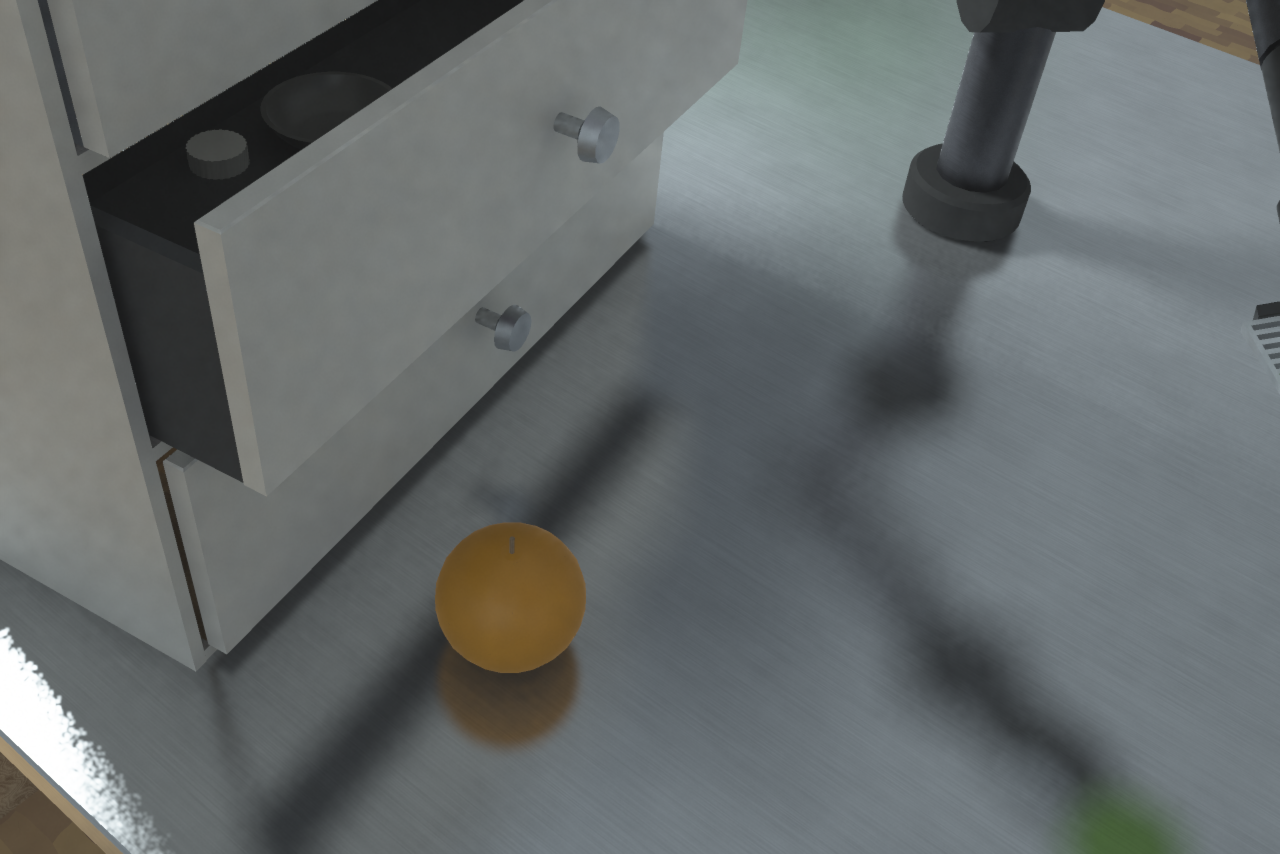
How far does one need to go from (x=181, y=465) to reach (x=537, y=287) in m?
0.304

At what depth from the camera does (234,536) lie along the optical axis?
24.14 inches

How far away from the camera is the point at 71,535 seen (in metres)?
0.627

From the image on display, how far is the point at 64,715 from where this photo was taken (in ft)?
2.061

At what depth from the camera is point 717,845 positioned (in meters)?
0.607

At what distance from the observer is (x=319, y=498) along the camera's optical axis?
671 millimetres

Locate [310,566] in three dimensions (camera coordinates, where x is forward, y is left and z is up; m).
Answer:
(0.691, 0.177, -0.075)

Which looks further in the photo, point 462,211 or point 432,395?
point 432,395

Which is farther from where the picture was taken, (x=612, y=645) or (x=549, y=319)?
(x=549, y=319)

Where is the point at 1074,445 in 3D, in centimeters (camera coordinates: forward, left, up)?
(82.8, -28.0, -1.2)

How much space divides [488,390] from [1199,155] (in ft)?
2.240

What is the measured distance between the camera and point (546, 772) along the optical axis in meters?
0.627

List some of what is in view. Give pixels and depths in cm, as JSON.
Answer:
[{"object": "bowl", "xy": [317, 104], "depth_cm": 74.2}]

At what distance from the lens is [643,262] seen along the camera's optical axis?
93.1 cm

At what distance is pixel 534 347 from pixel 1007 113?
0.383m

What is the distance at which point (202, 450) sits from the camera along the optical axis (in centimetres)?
54.2

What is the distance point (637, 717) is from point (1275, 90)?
0.438 metres

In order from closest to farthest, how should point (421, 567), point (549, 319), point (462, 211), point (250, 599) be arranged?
point (462, 211) → point (250, 599) → point (421, 567) → point (549, 319)
